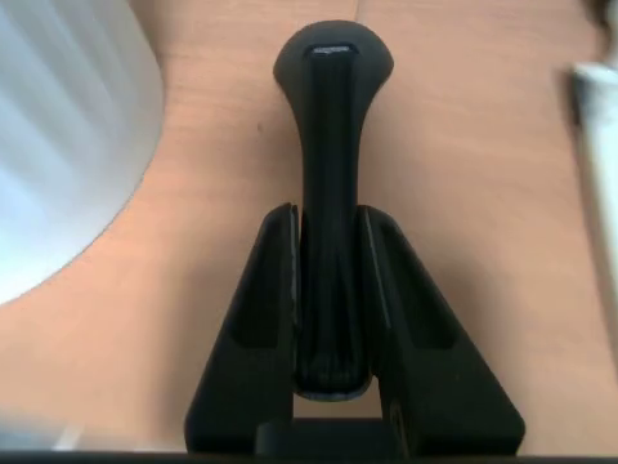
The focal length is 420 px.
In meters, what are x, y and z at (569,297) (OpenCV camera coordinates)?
(0.084, 0.021, 0.138)

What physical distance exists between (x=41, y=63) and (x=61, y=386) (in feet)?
0.316

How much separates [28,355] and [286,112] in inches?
5.03

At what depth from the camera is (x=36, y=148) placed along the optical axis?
0.390ft

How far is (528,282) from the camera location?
14.0cm

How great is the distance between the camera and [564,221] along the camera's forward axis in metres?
0.150

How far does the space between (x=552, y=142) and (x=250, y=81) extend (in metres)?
0.125

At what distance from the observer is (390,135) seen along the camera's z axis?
169 mm

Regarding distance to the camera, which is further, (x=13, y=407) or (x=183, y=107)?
(x=183, y=107)

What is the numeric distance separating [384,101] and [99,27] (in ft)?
0.357

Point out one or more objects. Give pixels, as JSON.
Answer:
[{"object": "black handle", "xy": [330, 77]}]

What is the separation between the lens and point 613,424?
0.122 m

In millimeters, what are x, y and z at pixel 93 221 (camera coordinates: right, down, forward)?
(-77, -4, 148)

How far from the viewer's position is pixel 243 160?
163 mm

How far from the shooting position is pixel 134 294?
141 millimetres

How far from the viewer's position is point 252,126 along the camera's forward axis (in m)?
0.171
